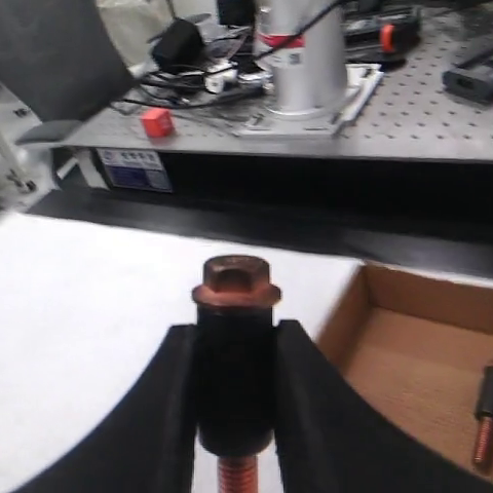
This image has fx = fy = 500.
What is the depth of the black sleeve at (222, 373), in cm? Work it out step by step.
Actual size ≈ 1.7 cm
Opposite edges: (193, 373), (273, 373)
Size in the image = 273 − 193 = 80 px
Depth = focal length × actual size / size in the image = 500 × 1.7 / 80 = 10.6 cm
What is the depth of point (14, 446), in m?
0.397
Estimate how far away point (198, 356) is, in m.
0.109
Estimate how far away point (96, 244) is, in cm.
60.4
